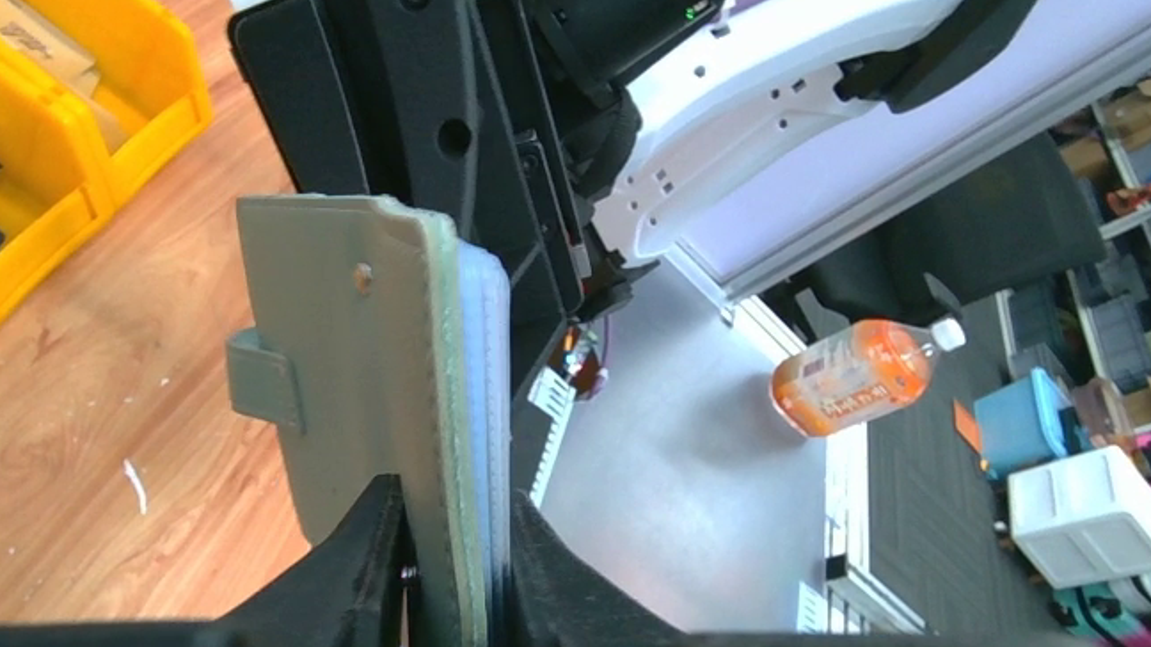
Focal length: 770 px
How much is the width of the orange bottle at <851, 367> (inches)? Just the number.
4.1
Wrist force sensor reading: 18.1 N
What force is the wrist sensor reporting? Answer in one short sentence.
The wrist sensor reports a force of 18.1 N.
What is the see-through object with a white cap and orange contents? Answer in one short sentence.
It is a plastic bottle of orange drink.
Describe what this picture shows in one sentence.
A gripper holds a flat grey-green object with a light blue layer above a wood-grain surface, with yellow bins, a drink bottle, black and white robot equipment and cluttered shelves around it.
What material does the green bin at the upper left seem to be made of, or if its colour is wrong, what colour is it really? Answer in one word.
Yellow
